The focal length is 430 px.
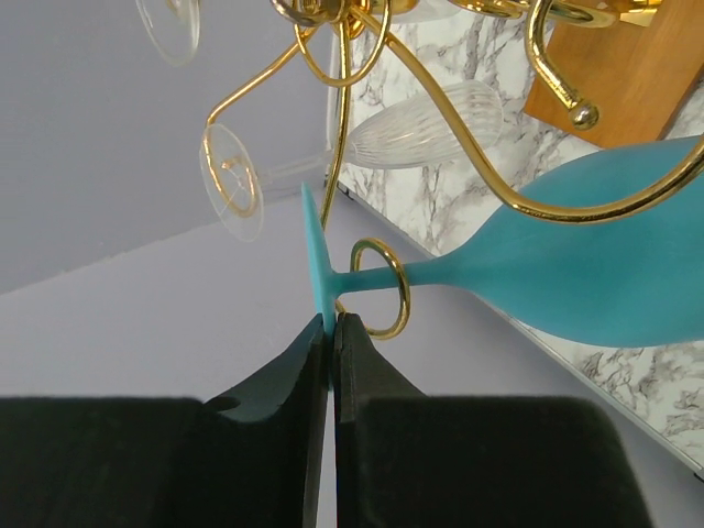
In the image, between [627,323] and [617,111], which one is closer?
[627,323]

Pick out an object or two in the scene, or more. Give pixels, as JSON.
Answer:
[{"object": "teal wine glass", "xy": [594, 264]}]

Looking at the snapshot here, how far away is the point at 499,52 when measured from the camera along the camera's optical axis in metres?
0.441

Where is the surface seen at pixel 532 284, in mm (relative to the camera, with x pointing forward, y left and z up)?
(149, -61, -5)

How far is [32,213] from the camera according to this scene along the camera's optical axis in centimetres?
50.1

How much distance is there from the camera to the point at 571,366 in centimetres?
50.7

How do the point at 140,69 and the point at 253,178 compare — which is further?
the point at 140,69

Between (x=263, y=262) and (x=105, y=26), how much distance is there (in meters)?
0.329

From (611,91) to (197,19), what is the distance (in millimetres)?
330

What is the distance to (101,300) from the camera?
0.536 metres

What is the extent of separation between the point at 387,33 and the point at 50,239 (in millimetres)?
550

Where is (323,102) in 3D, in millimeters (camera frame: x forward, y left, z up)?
(683, 51, 265)

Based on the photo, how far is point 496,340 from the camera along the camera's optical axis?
0.571 meters

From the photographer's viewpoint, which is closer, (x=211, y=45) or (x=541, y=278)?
(x=541, y=278)

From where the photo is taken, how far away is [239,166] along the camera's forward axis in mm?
216

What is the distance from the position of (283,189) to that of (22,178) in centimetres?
36.4

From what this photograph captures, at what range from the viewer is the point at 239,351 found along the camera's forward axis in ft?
1.673

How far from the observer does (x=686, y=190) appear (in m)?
0.131
